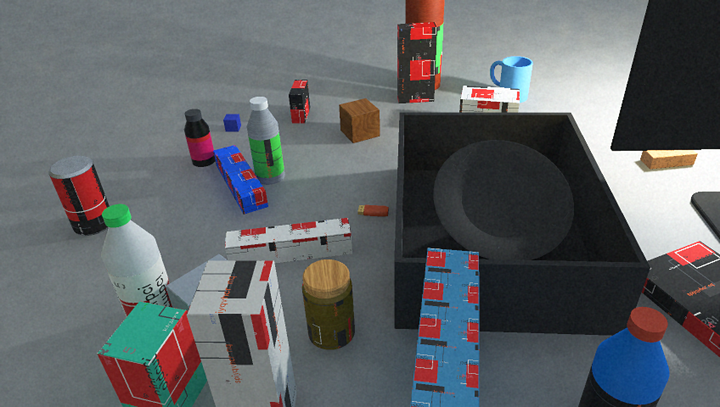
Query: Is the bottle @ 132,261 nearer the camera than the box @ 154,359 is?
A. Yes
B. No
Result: B
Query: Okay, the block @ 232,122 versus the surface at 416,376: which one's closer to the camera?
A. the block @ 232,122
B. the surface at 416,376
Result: B
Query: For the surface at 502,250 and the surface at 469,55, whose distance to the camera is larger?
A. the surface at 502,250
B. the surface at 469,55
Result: B
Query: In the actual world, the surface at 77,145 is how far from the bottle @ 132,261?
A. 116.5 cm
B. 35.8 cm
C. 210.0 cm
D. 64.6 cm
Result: D
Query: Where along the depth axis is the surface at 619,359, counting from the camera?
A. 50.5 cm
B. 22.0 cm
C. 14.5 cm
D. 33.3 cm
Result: A
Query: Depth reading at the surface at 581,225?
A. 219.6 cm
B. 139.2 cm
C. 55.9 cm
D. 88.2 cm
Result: D
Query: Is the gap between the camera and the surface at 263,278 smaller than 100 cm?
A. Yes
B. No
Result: A
